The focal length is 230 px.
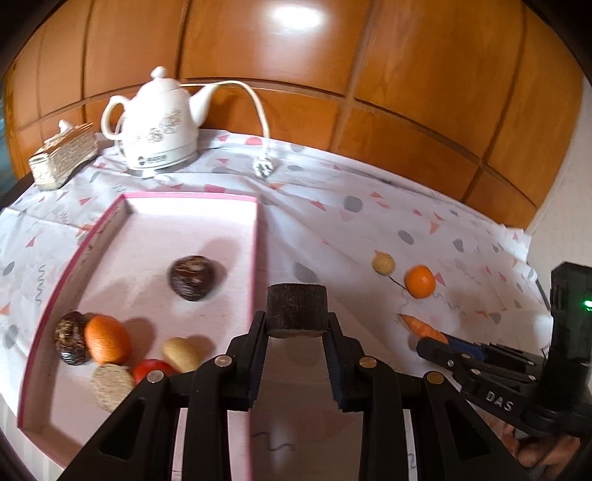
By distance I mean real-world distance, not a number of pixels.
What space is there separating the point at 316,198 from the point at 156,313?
0.878 feet

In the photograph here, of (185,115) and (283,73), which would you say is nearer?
(185,115)

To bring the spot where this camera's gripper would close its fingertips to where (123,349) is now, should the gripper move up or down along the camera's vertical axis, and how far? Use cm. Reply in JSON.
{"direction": "down", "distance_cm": 2.7}

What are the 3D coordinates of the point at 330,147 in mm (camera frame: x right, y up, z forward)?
(80, 239, 449)

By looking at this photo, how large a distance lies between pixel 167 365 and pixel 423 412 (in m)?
0.14

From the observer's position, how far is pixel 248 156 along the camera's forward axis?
0.41 m

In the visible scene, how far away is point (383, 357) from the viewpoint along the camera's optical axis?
176mm

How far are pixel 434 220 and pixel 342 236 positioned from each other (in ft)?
0.68

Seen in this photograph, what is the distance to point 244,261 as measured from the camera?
0.22 metres

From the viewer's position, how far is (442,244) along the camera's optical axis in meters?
0.34

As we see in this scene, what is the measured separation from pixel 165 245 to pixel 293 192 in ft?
0.65

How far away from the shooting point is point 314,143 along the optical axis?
0.44 metres

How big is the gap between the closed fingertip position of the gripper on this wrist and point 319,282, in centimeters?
9.6

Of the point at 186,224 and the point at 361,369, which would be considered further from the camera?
the point at 186,224

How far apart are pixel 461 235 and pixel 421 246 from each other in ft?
0.44

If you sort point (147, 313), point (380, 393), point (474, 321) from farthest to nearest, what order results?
point (474, 321) → point (147, 313) → point (380, 393)

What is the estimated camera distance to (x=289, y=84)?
35.6 centimetres

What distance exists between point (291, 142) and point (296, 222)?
26.5cm

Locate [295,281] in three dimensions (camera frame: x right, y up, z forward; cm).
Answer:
(0.2, -2.2, 21.7)

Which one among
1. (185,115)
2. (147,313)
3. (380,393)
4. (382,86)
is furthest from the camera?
(382,86)

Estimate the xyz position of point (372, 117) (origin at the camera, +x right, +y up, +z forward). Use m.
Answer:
(0.163, 0.291, 0.384)

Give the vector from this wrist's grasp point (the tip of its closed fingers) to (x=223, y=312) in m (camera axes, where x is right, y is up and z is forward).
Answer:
(-0.058, -0.010, 0.047)

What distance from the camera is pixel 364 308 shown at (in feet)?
0.70

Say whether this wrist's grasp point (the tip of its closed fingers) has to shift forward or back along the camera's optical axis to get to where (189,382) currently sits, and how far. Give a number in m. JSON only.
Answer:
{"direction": "back", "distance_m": 0.062}

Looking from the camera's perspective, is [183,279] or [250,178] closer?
[183,279]

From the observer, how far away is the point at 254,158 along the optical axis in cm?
40.8

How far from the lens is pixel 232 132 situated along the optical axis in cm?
43.0
